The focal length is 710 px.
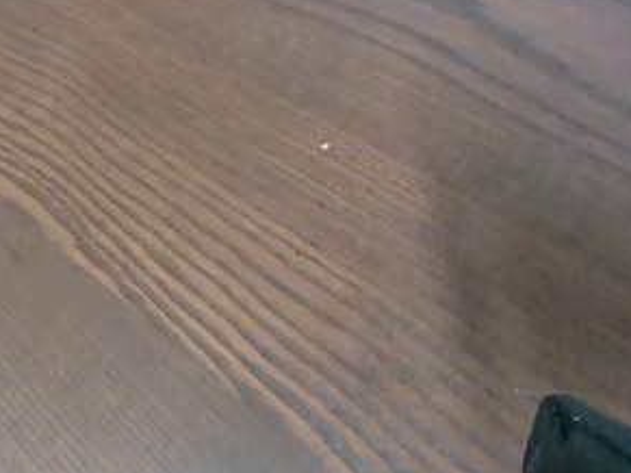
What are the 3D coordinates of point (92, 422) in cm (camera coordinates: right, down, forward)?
(-11.0, 9.2, 33.9)

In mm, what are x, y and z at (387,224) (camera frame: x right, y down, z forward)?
(33, -6, 360)

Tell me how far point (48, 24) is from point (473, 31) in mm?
271

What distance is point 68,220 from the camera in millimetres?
387

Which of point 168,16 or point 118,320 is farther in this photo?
point 168,16

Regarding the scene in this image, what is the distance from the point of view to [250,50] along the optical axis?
0.415 m

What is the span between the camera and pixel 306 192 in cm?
37.3

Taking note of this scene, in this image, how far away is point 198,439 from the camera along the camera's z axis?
33.0 cm

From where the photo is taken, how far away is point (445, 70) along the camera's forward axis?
39.0 cm

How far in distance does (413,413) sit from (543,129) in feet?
0.503

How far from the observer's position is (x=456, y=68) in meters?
0.390

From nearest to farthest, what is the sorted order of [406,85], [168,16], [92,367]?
[92,367], [406,85], [168,16]

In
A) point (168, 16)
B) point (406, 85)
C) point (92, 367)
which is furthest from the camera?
point (168, 16)

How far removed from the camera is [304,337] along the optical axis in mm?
343

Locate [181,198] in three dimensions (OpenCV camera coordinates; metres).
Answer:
(-0.074, -0.021, 0.382)

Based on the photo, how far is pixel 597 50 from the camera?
0.382m

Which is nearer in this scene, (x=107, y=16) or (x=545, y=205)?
(x=545, y=205)

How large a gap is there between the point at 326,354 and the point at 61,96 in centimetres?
23.3

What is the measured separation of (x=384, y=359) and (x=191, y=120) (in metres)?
0.172

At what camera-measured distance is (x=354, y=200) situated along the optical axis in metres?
0.367

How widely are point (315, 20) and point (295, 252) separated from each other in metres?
0.147

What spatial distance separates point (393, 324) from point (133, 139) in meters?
0.181
